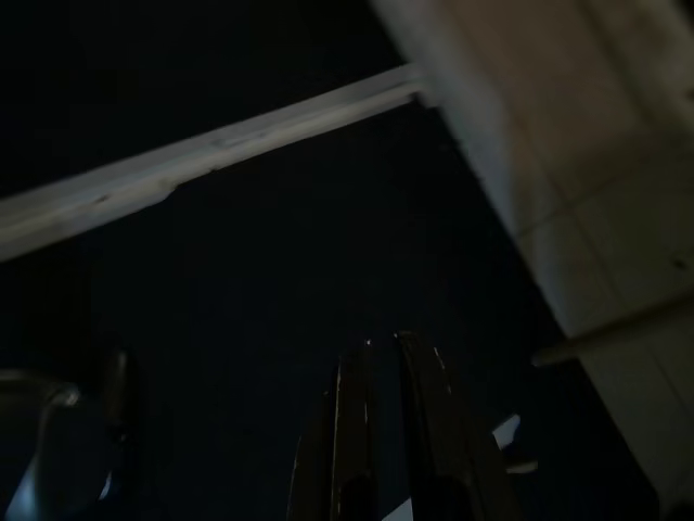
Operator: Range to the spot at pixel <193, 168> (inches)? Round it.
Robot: 27 in
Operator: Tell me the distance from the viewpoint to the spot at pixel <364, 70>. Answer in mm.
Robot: 832 mm
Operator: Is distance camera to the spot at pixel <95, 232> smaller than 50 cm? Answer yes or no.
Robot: no
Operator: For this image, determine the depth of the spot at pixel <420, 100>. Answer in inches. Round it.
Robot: 34 in
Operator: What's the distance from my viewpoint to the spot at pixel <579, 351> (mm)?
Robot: 728 mm
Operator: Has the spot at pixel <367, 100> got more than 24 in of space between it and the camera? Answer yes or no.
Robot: yes
